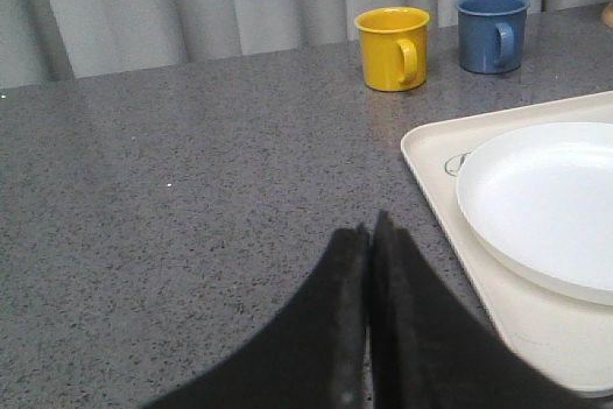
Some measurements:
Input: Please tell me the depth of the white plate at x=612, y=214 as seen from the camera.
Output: Approx. 0.388 m.
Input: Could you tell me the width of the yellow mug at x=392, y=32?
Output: Approx. 0.067 m.
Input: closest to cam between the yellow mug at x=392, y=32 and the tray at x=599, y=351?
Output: The tray.
